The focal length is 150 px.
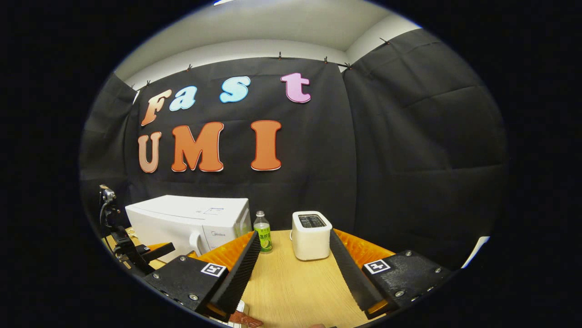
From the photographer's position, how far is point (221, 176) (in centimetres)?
75.5

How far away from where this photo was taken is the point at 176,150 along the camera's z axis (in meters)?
0.701

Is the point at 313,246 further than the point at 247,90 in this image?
No

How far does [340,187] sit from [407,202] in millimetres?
424

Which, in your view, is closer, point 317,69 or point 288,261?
point 288,261

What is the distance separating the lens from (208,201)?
0.472 meters

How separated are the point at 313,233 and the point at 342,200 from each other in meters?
0.502

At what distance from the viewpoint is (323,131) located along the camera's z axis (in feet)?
2.829

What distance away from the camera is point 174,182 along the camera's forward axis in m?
0.702

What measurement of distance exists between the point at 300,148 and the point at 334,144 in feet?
0.714

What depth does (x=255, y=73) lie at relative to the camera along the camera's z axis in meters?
0.802

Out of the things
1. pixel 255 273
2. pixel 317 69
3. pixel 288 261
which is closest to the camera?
pixel 255 273

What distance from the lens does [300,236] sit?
0.428 metres

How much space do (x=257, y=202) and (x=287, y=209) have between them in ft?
0.574

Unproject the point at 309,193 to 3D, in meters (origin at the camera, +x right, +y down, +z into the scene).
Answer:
(0.104, 0.174, 0.832)

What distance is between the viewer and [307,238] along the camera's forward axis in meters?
0.421

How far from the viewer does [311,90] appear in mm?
875

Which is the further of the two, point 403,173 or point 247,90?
point 247,90

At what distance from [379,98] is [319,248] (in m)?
0.968

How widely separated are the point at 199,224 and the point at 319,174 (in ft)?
2.284

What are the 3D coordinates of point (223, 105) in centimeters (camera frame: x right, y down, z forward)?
(-42.3, -43.3, 76.0)

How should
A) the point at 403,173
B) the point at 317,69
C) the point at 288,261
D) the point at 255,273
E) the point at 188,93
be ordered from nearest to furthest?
the point at 255,273 → the point at 288,261 → the point at 403,173 → the point at 188,93 → the point at 317,69

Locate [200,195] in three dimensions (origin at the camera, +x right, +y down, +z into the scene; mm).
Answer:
(-550, 191, 734)
